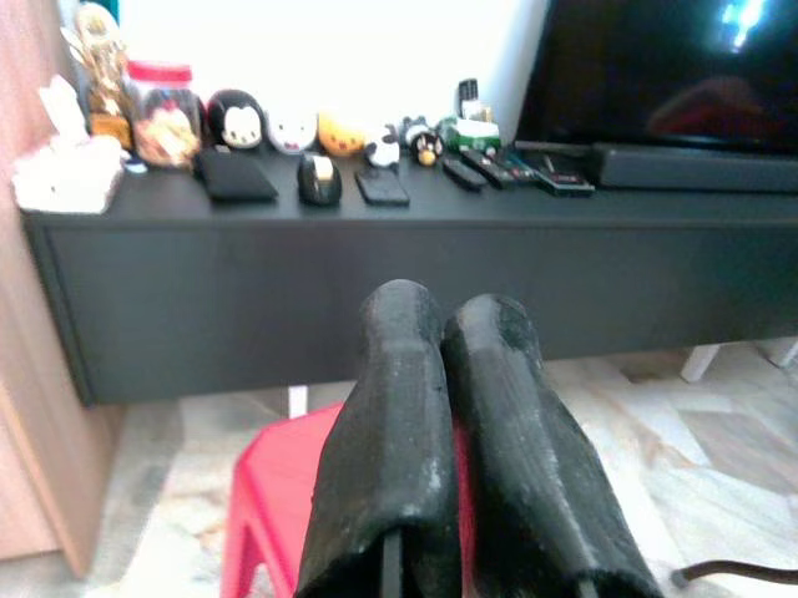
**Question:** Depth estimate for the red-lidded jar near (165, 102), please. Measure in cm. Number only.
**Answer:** 81.9

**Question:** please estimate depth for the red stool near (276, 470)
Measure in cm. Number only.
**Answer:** 54.8

